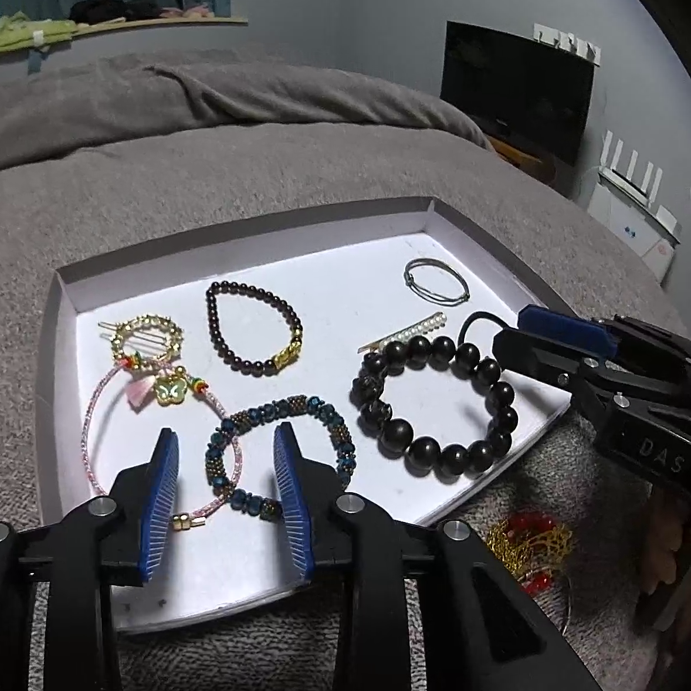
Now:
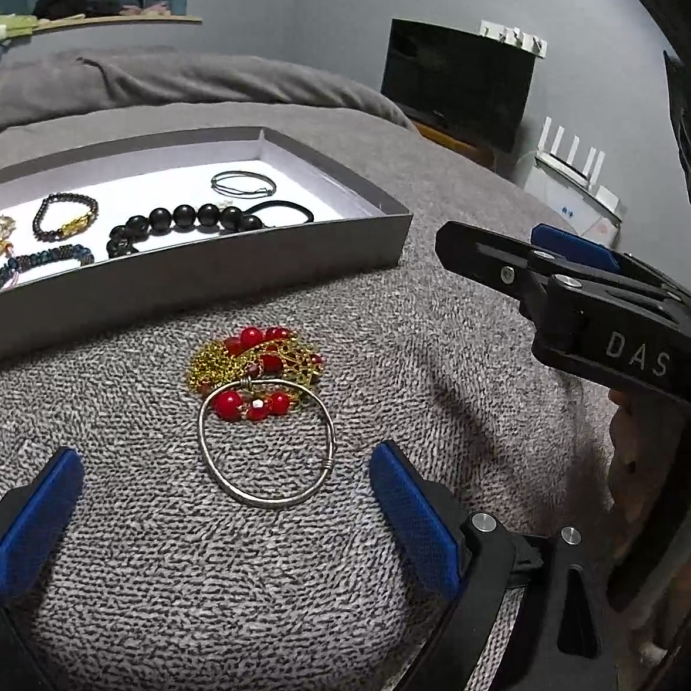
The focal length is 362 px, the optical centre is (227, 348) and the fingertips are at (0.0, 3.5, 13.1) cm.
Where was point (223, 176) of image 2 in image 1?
[414, 268]
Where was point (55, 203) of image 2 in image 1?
[222, 295]
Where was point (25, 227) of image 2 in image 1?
[197, 338]
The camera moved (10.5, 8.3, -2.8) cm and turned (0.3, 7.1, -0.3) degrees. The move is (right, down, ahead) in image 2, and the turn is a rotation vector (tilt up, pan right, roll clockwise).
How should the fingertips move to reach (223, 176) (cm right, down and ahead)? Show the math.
Same point in image 1: (414, 268)
Lens distortion: too large to triangulate
Estimated depth: about 27.5 cm
Right of the camera: about -0.3 cm
Down from the camera: about -14.2 cm
From the fingertips = (right, down, depth) - fingertips = (-0.3, -14.2, 27.5) - (0.0, 3.5, 13.1) = (-0.3, -17.7, 14.4) cm
Between the fingers? no
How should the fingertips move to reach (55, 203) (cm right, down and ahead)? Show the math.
Same point in image 1: (222, 295)
Lens distortion: too large to triangulate
Estimated depth: about 24.3 cm
Right of the camera: about -13.4 cm
Down from the camera: about -11.3 cm
From the fingertips = (right, down, depth) - fingertips = (-13.4, -11.3, 24.3) - (0.0, 3.5, 13.1) = (-13.4, -14.8, 11.2) cm
Between the fingers? no
